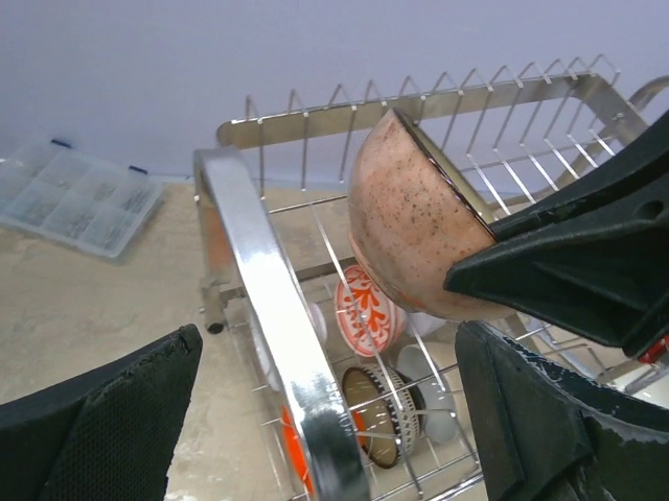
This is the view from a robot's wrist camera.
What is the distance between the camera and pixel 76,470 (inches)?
Somewhere near 3 in.
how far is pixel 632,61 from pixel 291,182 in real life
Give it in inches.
Around 21 in.
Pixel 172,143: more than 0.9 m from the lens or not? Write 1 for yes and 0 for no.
0
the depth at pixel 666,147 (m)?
About 0.16 m.
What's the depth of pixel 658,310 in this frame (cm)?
17 cm, roughly.
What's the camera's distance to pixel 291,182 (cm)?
Its depth is about 76 cm.
